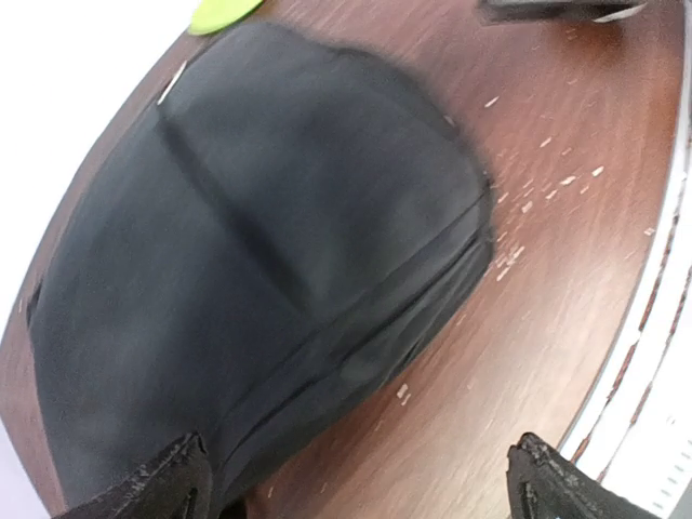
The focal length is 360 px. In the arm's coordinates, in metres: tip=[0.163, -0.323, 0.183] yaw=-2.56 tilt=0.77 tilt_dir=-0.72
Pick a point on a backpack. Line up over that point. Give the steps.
Backpack: pixel (249, 270)
Going straight down, the gripper lands at: (416, 411)
Gap right in the picture ≈ -0.075 m
Gap up in the picture ≈ 0.079 m
Picture right, in the arm's axes = (cos(yaw), sin(yaw)) = (cos(-2.56), sin(-2.56)) = (-0.836, -0.549)
Picture up, in the arm's axes = (-sin(yaw), cos(yaw)) = (0.549, -0.836)
Move = gap right * picture right + gap up * picture up = -0.075 * (-0.836, -0.549) + 0.079 * (0.549, -0.836) = (0.106, -0.025) m
Target = tip + move = (0.163, -0.323) + (0.106, -0.025) = (0.269, -0.348) m
Length of the move = sqrt(0.106^2 + (-0.025)^2) = 0.109 m
Lined up before the move (within 0.02 m)? 0.109 >= 0.02, so no
